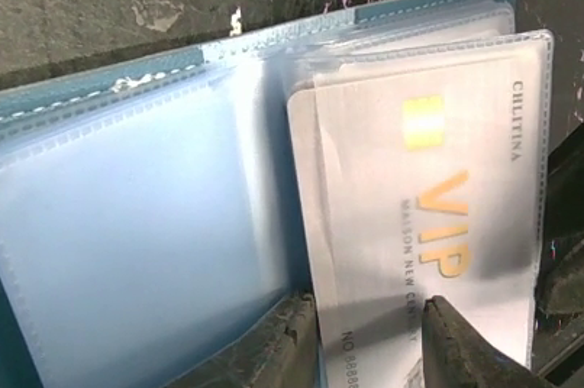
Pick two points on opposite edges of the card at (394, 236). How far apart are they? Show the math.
Actual size ~ 5.5 cm
Edges: (308, 247), (539, 220)
Apparent size = sqrt((539 - 308)**2 + (247 - 220)**2) = 233 px
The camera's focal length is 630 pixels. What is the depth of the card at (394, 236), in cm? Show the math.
Distance = focal length * actual size / apparent size = 630 * 5.5 / 233 = 14.9 cm
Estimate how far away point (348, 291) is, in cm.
14.4
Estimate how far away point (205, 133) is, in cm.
11.1
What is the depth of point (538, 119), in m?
0.14
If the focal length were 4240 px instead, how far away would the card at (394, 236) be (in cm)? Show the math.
Distance = focal length * actual size / apparent size = 4240 * 5.5 / 233 = 100.1 cm
